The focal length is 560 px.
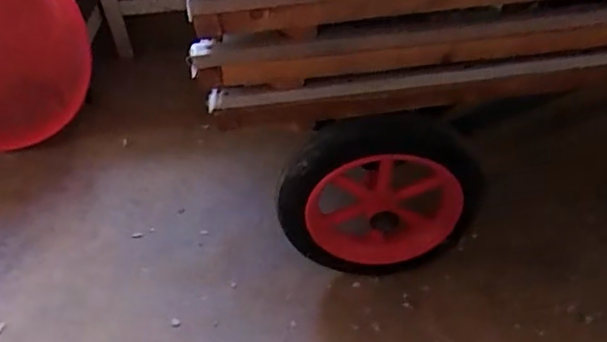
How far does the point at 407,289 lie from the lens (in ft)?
2.765

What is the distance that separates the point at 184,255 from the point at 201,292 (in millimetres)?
85

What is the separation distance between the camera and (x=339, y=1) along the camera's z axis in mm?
509

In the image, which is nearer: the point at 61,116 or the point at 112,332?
the point at 112,332

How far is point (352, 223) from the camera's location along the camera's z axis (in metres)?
0.811

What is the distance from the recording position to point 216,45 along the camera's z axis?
53.6cm

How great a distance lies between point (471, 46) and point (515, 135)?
1.757 ft

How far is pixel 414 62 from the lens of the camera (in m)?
0.546

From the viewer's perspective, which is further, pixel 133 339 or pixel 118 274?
pixel 118 274

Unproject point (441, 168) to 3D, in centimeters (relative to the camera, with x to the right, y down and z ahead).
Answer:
(18.0, -0.3, 73.3)

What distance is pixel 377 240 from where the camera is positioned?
817mm

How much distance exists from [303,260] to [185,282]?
0.631ft

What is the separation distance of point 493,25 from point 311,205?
1.127 ft

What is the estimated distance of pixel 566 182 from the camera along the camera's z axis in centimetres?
91.8

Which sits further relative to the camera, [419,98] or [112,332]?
[112,332]

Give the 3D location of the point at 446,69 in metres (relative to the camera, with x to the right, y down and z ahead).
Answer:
(0.140, -0.099, 0.552)

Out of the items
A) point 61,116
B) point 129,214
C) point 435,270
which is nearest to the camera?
point 435,270

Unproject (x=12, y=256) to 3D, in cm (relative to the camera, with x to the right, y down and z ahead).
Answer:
(-49.1, 14.4, 94.9)

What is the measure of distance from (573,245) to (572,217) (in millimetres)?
53

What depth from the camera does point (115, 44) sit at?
4.507 feet

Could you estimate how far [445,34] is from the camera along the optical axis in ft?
1.741

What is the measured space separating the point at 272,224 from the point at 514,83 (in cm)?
49.0

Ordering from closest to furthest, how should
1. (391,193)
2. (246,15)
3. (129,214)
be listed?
(246,15) → (391,193) → (129,214)
